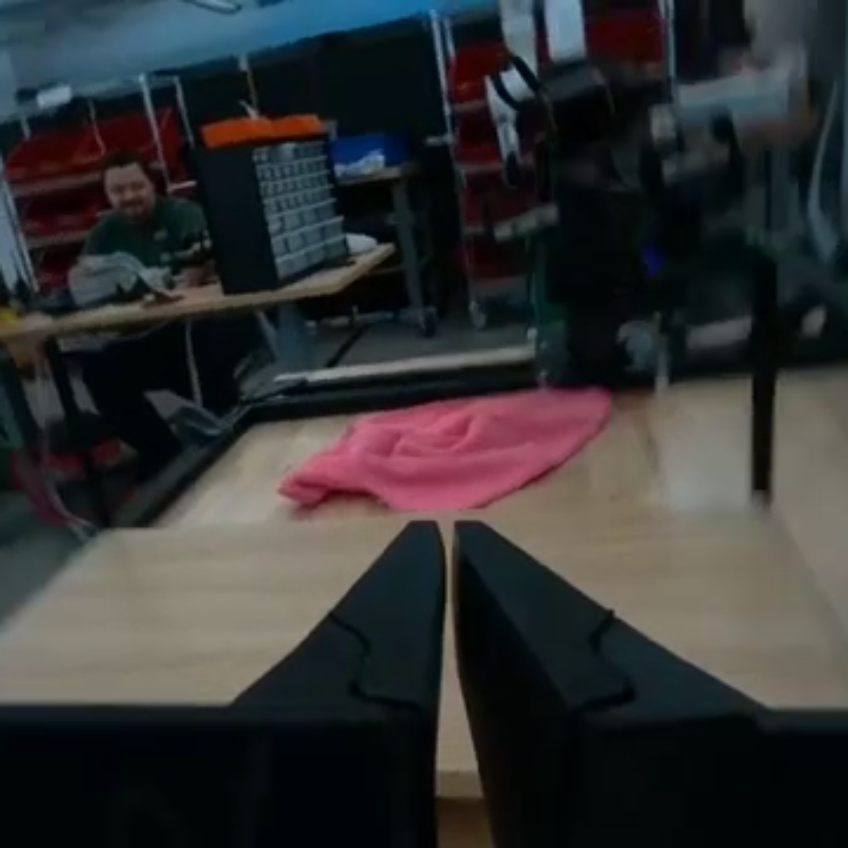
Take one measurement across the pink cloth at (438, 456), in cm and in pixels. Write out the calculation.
Physical size: about 24.9 cm
Endpoints: (291, 474), (590, 438)
Apparent size = sqrt((590 - 291)^2 + (474 - 438)^2) = 301 px
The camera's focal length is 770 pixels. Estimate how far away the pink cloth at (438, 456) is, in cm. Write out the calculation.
Distance from the camera = focal length * physical size / apparent size = 770 * 24.9 / 301 = 63.7 cm
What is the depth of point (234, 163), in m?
2.134
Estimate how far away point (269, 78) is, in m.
4.752
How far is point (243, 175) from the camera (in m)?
2.142
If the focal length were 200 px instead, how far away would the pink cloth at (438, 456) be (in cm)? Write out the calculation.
Distance from the camera = focal length * physical size / apparent size = 200 * 24.9 / 301 = 16.5 cm
